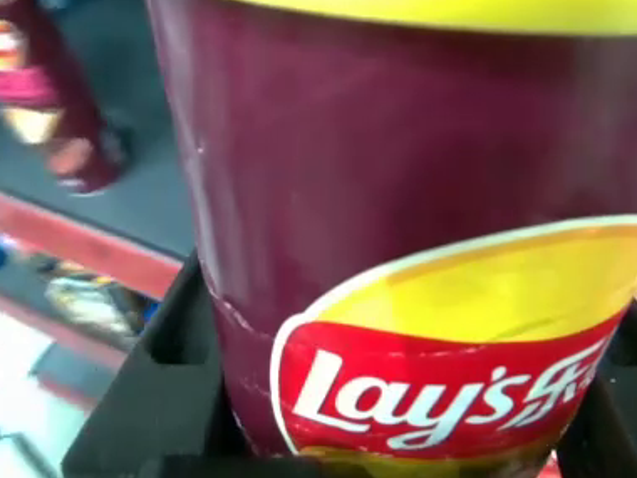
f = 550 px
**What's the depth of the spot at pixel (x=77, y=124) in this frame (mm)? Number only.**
451

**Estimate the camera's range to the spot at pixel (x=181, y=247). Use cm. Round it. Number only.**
45

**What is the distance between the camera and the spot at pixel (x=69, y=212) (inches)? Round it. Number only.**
19

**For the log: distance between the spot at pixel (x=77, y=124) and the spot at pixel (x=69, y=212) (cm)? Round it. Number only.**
8

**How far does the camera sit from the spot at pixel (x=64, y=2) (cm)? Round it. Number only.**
68

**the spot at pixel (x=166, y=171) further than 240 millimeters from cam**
yes

